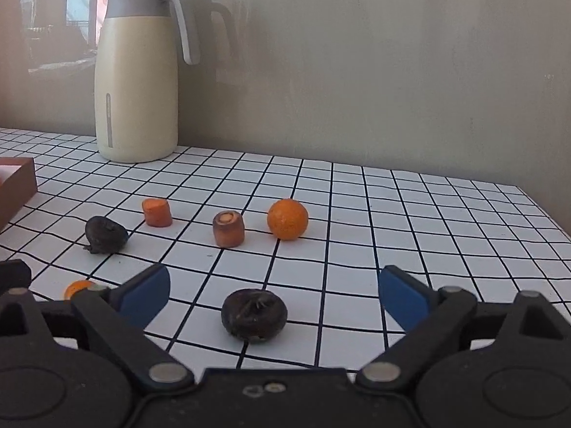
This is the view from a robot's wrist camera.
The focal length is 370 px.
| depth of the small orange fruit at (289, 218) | 33.4 centimeters |
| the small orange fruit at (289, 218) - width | 3.8 centimeters |
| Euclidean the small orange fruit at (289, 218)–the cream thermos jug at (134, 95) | 29.5 centimeters |
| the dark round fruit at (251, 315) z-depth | 21.9 centimeters |
